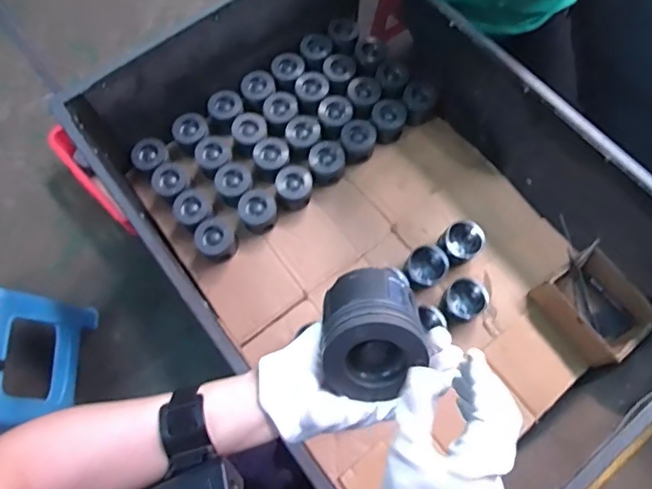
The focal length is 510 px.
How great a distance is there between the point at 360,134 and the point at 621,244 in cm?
61.7

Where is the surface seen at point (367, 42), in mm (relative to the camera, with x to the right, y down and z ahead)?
(107, -529, 1296)

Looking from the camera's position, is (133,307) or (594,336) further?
(133,307)

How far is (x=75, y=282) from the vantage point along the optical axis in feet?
5.034

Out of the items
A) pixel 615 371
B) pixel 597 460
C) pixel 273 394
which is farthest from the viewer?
pixel 615 371

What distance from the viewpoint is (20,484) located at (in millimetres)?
369

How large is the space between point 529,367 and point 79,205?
134.7 cm

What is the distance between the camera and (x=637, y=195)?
3.445 ft

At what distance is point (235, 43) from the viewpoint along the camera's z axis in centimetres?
116.7

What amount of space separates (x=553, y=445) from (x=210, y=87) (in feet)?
3.428

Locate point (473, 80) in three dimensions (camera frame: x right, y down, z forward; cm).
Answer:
(34.1, -38.1, 116.0)

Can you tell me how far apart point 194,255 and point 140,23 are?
3.782 ft

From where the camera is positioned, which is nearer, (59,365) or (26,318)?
(26,318)

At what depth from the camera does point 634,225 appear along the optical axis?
3.516 feet

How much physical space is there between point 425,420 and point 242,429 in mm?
144

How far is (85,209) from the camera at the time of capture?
1565 millimetres

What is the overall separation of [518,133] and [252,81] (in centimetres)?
66.1

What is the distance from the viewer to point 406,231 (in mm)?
1184

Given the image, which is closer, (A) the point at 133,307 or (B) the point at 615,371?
(B) the point at 615,371

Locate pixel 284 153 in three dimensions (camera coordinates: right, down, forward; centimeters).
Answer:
(-9.9, -22.1, 120.7)

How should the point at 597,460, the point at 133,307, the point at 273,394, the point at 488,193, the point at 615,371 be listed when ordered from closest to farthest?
1. the point at 273,394
2. the point at 597,460
3. the point at 615,371
4. the point at 488,193
5. the point at 133,307

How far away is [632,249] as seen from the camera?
3.570 feet

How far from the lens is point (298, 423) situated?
1.370 ft
